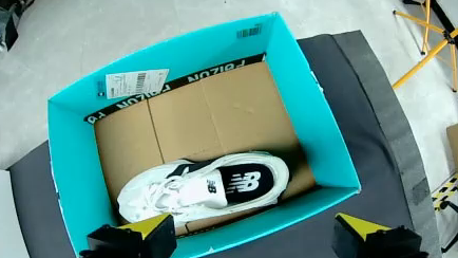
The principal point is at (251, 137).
Operator: With the camera at the origin and axes x right, y down, z forward, what are the coordinates of the insole in centimetres?
Robot: (-1.3, 7.2, 34.5)
Operator: Can you work out the 3D position of the tongue relative to the camera? Please use x right, y down, z forward and give the numbers in centimetres.
Robot: (-6.9, 7.4, 29.4)
Operator: If the camera's axes are x right, y down, z forward, what are the coordinates of the teal shoebox relative to the camera, in centimetres?
Robot: (-14.0, -11.6, 33.4)
Operator: so where's the white tag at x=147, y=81 relative to the camera? x, y, z please, in centimetres, axes x right, y down, z forward.
Robot: (-18.8, -9.5, 34.6)
